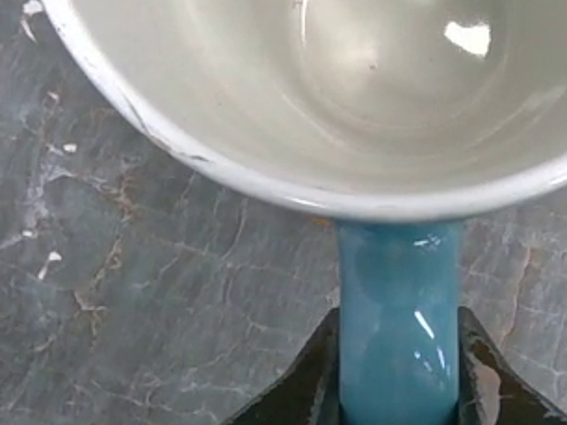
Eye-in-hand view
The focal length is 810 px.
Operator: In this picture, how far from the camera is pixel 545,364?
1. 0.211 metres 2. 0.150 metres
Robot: 1.
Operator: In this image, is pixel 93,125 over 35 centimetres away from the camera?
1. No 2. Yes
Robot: 1.
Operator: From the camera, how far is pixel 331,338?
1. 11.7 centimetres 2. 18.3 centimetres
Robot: 1.
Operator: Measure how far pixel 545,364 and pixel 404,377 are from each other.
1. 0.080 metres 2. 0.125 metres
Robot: 2.
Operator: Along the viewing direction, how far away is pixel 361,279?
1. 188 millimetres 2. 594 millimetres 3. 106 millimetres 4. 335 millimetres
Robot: 3.
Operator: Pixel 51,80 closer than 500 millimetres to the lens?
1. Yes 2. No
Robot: 1.
